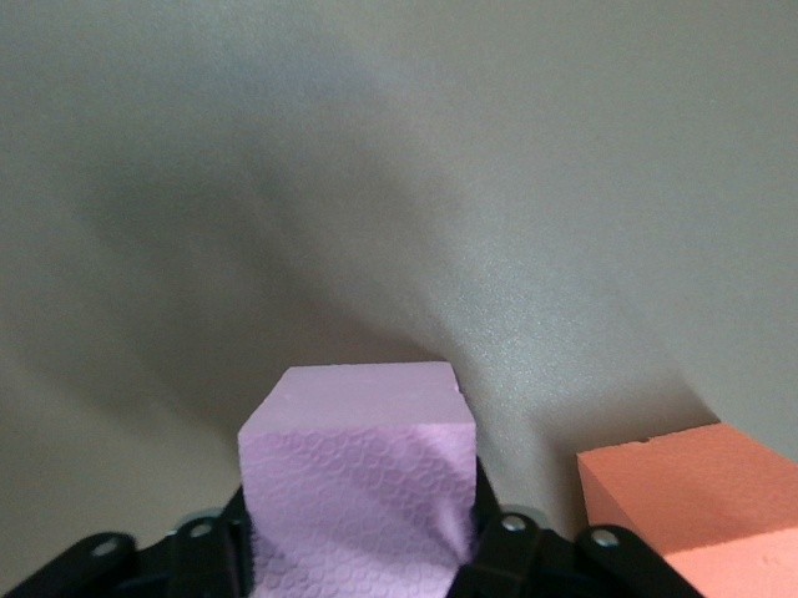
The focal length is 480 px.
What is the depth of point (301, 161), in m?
0.168
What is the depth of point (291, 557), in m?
0.120
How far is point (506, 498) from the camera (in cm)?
18.6
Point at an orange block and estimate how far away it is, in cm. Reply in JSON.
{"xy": [707, 495], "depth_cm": 14.6}
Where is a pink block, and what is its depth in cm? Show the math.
Pixel: (358, 454)
Edge pixels: (243, 485), (474, 478)
Size in pixels = sqrt((474 - 243)**2 + (485 - 478)**2) = 231 px
Real size ~ 5.7 cm
Depth = focal length * real size / size in pixels = 480 * 5.7 / 231 = 11.8 cm
